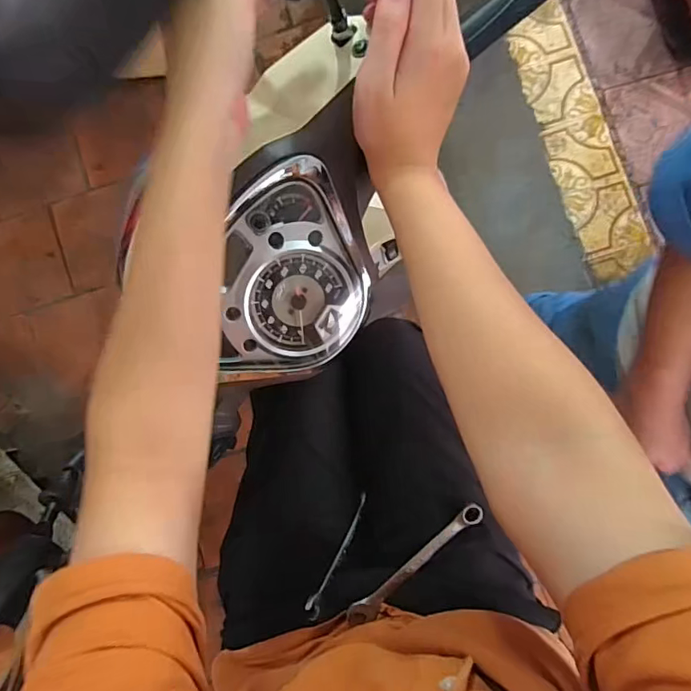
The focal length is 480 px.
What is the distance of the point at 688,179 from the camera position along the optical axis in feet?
1.165

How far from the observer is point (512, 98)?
153.2 cm

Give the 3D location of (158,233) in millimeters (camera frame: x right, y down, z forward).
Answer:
(-114, -66, 289)

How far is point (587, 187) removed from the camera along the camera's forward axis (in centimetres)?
146.3

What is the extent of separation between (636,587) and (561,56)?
1.692m

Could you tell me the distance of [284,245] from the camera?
1.300ft

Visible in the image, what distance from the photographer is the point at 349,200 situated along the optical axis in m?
0.387

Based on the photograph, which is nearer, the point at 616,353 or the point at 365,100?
the point at 365,100

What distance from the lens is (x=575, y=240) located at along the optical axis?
1.440 m

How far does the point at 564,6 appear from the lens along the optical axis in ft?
5.087

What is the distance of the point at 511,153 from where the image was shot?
5.214 ft

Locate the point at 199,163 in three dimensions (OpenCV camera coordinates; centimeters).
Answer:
(-9.0, -10.9, 29.5)

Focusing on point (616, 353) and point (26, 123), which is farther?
point (26, 123)

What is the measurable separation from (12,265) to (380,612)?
1.742 m

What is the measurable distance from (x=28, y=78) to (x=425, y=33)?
1650 millimetres

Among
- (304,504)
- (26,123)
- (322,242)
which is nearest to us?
(322,242)

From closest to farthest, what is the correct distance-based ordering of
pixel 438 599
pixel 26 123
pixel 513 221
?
pixel 438 599 → pixel 513 221 → pixel 26 123

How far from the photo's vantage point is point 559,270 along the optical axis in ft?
4.876

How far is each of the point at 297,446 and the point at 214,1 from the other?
404mm

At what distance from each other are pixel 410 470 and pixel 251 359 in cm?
24.3

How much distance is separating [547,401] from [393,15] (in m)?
0.242

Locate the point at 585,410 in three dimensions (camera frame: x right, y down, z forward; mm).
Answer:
(127, 36, 259)

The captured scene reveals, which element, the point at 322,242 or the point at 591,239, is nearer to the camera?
the point at 322,242
